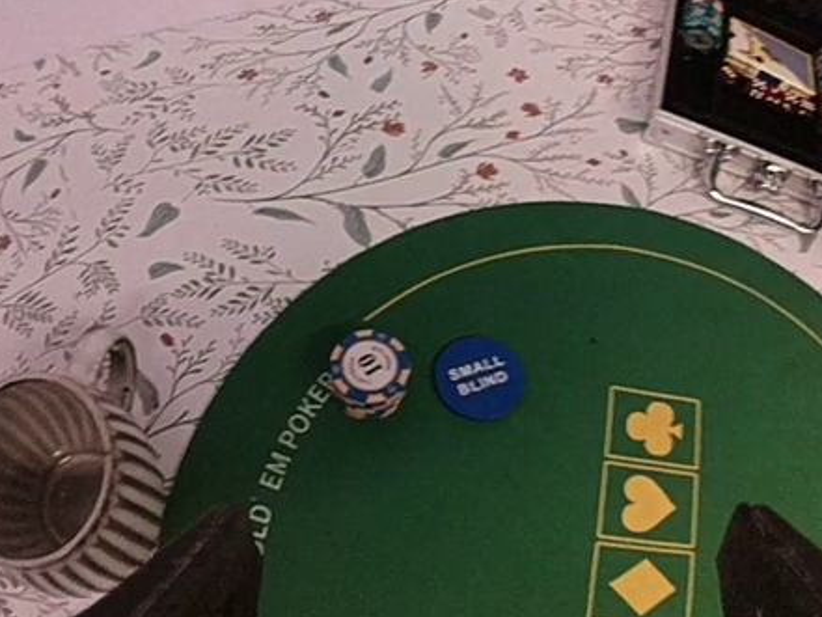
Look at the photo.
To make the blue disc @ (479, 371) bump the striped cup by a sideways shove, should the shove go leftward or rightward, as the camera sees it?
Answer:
leftward
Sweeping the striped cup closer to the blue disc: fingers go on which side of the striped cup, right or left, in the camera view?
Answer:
left
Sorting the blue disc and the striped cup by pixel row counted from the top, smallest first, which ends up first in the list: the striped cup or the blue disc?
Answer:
the blue disc
